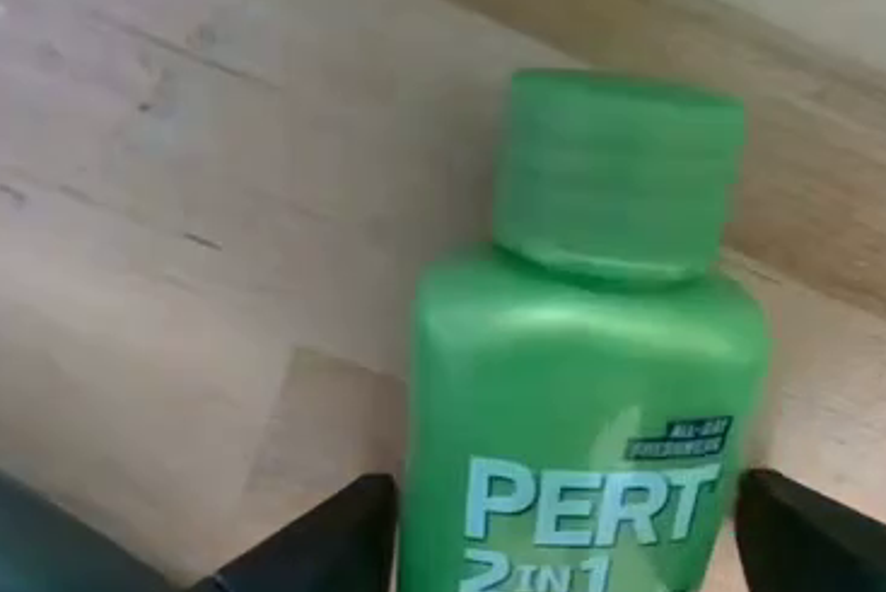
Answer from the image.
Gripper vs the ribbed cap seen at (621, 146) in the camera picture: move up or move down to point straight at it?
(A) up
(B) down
A
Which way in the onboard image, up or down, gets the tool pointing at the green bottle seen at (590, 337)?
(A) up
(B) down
A
